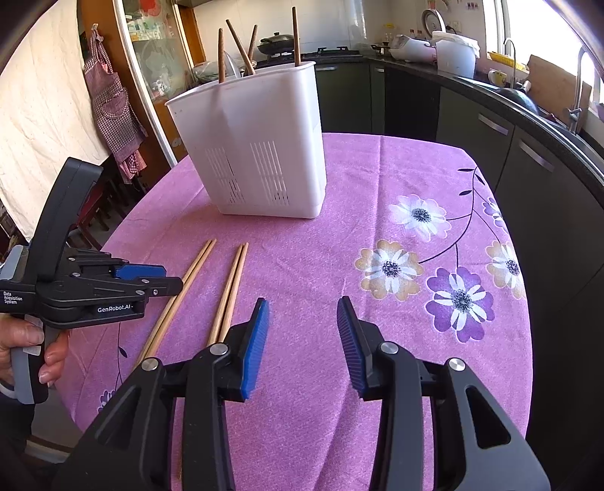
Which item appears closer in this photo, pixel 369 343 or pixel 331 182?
pixel 369 343

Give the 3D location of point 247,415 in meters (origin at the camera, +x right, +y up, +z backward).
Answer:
(-0.038, -0.119, -0.133)

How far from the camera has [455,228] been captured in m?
0.210

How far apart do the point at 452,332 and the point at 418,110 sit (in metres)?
1.083

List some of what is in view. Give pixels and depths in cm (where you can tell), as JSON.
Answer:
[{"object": "sink", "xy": [564, 130]}, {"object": "white slotted utensil holder", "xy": [257, 151], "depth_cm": 19.3}, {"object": "checked apron", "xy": [113, 102]}]

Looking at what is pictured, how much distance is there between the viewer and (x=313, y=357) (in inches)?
6.18

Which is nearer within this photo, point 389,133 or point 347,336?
point 347,336

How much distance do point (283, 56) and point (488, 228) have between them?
1877 mm

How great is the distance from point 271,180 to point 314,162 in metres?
0.046

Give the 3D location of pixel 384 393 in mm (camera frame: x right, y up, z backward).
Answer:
(28, -48, -64)

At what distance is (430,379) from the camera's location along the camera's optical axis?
0.211ft

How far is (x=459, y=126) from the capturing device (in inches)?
23.13

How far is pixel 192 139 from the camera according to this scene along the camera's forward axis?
0.195 metres

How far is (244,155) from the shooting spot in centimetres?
19.9

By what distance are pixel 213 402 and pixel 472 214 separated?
0.971 ft

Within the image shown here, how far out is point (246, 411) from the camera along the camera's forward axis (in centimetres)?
13.5

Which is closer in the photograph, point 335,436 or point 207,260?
point 335,436

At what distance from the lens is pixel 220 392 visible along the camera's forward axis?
0.062 m
